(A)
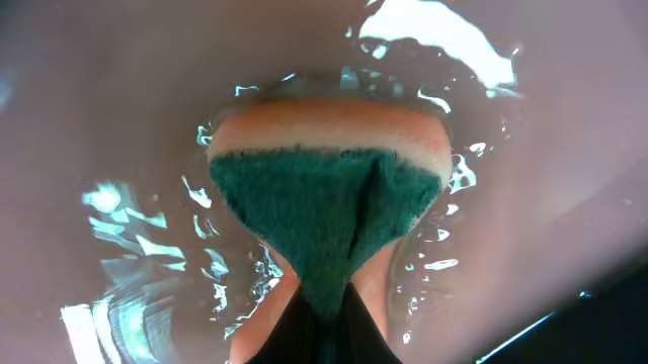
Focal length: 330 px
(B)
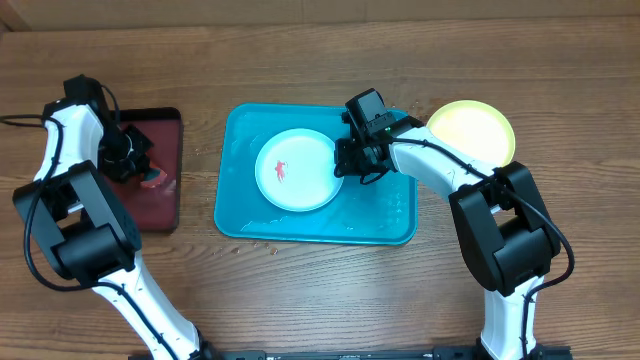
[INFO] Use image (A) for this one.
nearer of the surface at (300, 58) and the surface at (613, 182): the surface at (300, 58)
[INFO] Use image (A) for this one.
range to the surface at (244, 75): 75 mm
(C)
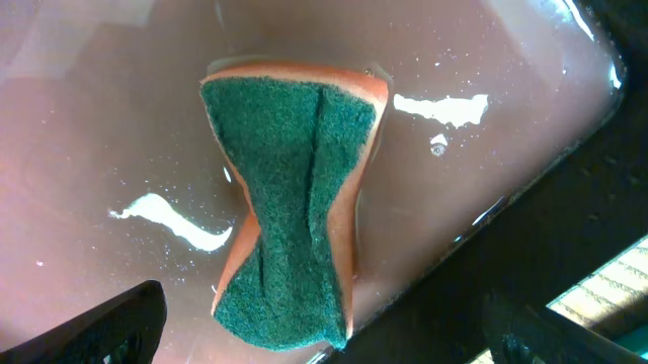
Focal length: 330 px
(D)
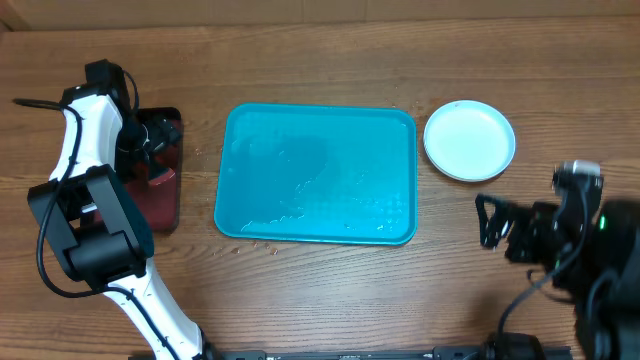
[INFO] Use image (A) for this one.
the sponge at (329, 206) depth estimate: 74 mm
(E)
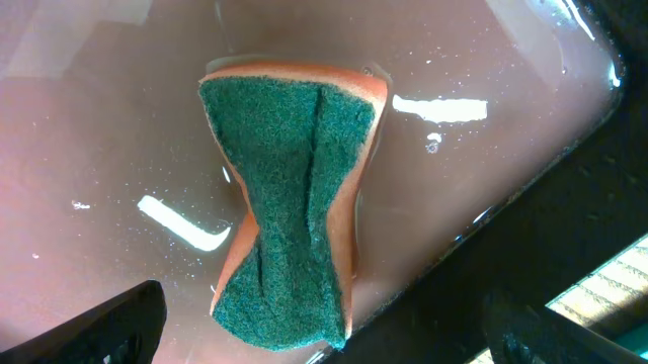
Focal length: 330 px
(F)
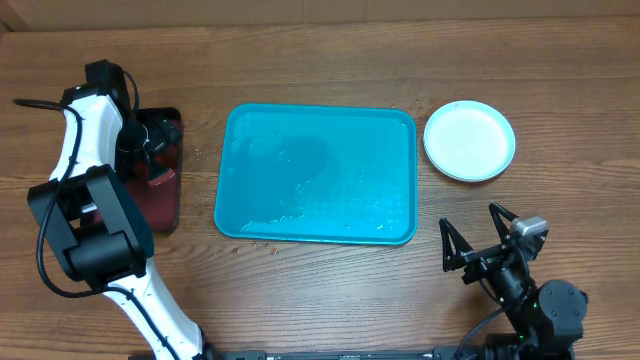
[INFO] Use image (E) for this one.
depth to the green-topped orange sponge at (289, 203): 97 mm
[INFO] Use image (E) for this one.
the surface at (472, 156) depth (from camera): 116 mm
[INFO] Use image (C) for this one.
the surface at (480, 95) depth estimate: 108 mm
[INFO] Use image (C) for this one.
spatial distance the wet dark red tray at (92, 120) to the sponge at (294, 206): 76 mm
